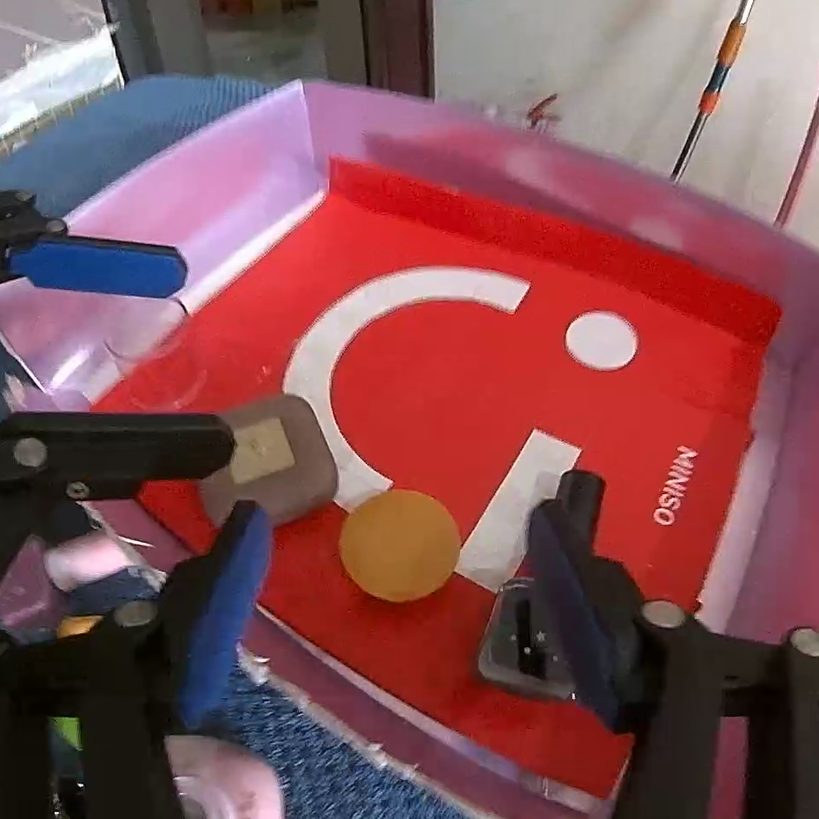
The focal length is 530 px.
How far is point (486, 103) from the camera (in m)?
1.30
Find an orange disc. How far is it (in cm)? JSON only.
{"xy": [402, 541], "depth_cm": 16.2}
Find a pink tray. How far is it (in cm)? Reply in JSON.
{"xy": [223, 193], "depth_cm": 27.8}
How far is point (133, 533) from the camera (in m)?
0.15
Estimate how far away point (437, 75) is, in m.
1.32
